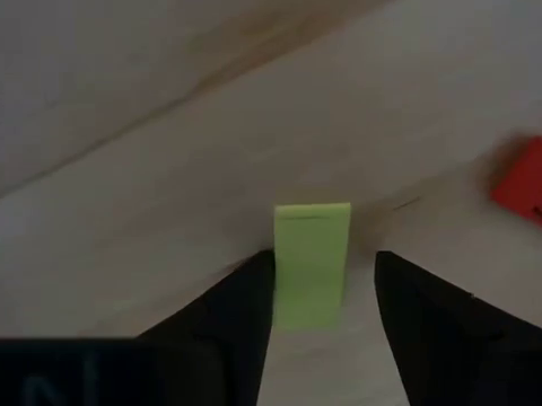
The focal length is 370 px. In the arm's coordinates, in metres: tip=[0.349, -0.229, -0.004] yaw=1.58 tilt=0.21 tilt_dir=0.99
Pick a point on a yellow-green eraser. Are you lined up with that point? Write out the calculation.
Yellow-green eraser: pixel (309, 224)
Where the gripper would land: (329, 269)
Error right in the image ≈ -0.005 m
Error up in the image ≈ 0.013 m
Image right, in the arm's axes = (cos(yaw), sin(yaw)) = (cos(1.58), sin(1.58)) = (-0.009, 1.000)
Image up, in the arm's axes = (-sin(yaw), cos(yaw)) = (-1.000, -0.009)
Move = error right × image right + error up × image up = -0.005 × (-0.009, 1.000) + 0.013 × (-1.000, -0.009) = (-0.013, -0.005) m
Goal = tip + move = (0.349, -0.229) + (-0.013, -0.005) = (0.336, -0.234) m
Length of the move = √((-0.013)² + (-0.005)²) = 0.014 m
Lined up (within 0.02 m)? 0.014 < 0.02, so yes
